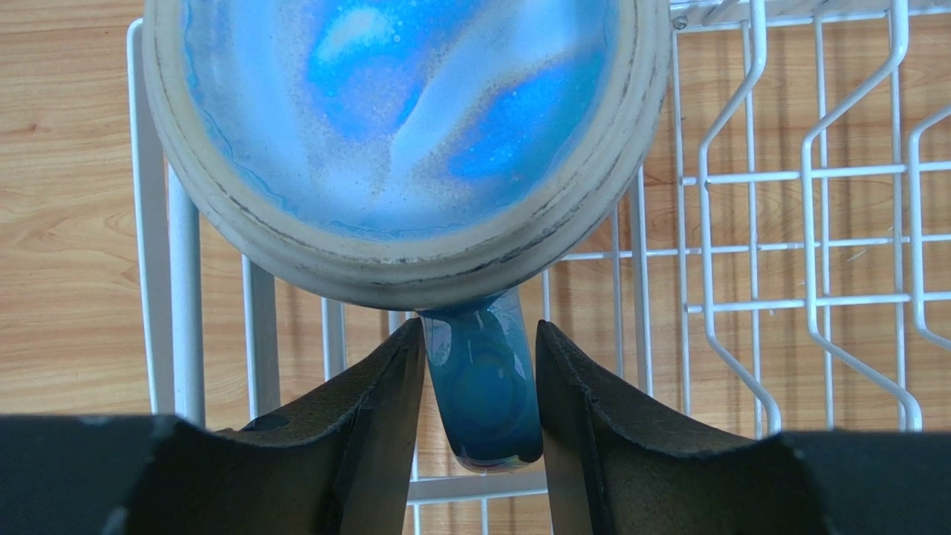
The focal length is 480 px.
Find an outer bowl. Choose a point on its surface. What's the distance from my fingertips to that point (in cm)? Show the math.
Where the fingertips would meet: pixel (480, 333), depth ≈ 14.9 cm
Outer bowl: pixel (427, 266), depth ≈ 7.2 cm
Ahead = object depth - fingertip depth = 7.2 - 14.9 = -7.7 cm
Right of the fingertips ≈ -0.7 cm
Down from the fingertips ≈ -2.0 cm
Total distance = sqrt(ahead^2 + right^2 + down^2) = sqrt((-7.7)^2 + (-0.7)^2 + (-2.0)^2) = 8.0 cm
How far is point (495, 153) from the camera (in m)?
0.073
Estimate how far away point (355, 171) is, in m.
0.074
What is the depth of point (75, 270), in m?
0.239
